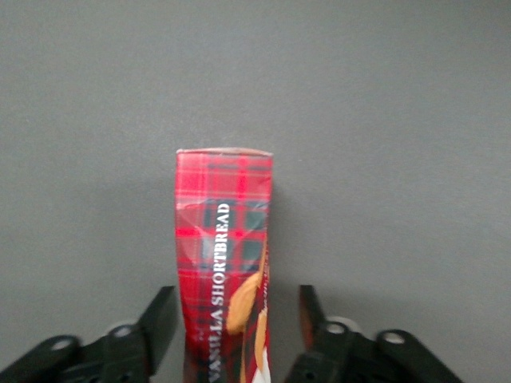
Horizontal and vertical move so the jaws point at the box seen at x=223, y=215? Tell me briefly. I'd say 0.0 in to the left and 2.0 in up.
